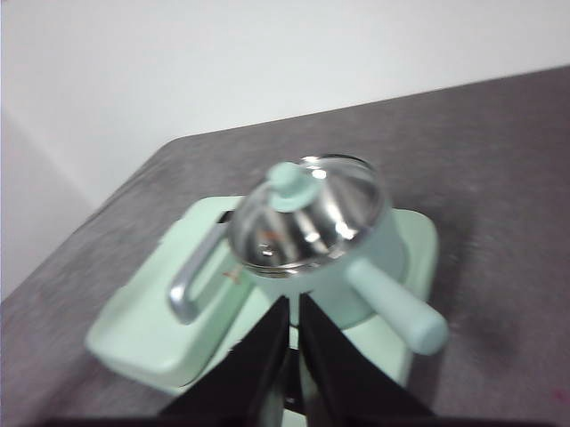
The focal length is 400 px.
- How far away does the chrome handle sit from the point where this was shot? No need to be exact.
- 16 inches.
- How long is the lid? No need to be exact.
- Around 6 inches long.
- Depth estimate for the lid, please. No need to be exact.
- Somewhere near 14 inches.
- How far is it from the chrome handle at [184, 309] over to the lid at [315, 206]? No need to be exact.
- Around 7 inches, point to point.
